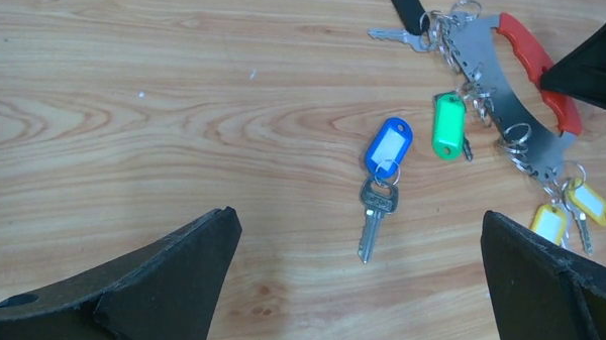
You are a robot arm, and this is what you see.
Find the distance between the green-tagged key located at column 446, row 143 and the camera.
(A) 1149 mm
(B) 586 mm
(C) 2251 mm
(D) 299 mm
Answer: (D)
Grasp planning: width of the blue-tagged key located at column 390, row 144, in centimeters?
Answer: 2.3 cm.
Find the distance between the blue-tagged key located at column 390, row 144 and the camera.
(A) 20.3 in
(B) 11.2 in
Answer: (B)
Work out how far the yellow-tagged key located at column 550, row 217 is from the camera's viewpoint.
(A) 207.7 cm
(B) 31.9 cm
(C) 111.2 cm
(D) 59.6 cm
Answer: (B)
